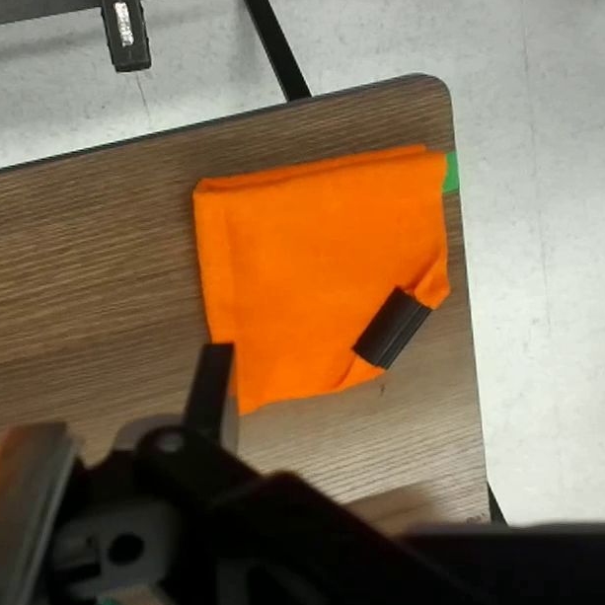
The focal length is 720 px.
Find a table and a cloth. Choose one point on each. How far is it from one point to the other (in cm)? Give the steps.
Table: pixel (1, 279), depth ≈ 40.8 cm
Cloth: pixel (322, 269), depth ≈ 44.5 cm
Offset across the image ≈ 18.1 cm
Depth offset = 44.5 - 40.8 = 3.7 cm
Total distance = √(offset across the image² + depth offset²) = √(18.1² + 3.7²) = 18.5 cm
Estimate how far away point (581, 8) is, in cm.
116.2
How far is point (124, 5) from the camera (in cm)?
36.7
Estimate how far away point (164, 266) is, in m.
0.429
